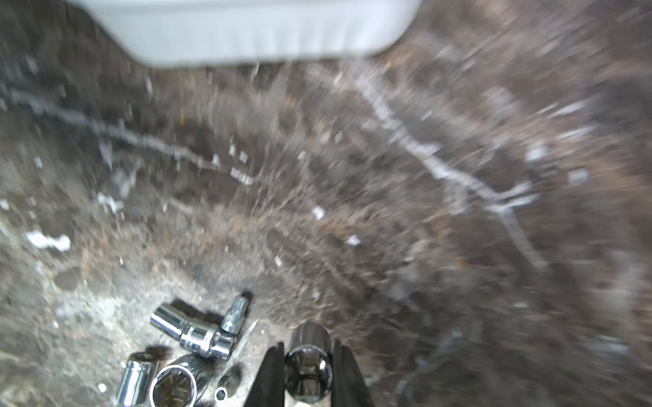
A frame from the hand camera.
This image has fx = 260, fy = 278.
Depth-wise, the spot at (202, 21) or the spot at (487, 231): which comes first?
spot at (202, 21)
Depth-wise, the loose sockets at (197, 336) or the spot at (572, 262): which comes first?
loose sockets at (197, 336)
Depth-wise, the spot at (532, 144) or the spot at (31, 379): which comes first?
spot at (31, 379)
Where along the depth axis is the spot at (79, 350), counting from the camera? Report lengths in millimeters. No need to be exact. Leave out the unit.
146
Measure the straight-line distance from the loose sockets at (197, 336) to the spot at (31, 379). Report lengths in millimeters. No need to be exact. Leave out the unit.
107
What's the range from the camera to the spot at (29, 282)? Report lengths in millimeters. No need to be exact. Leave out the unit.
151
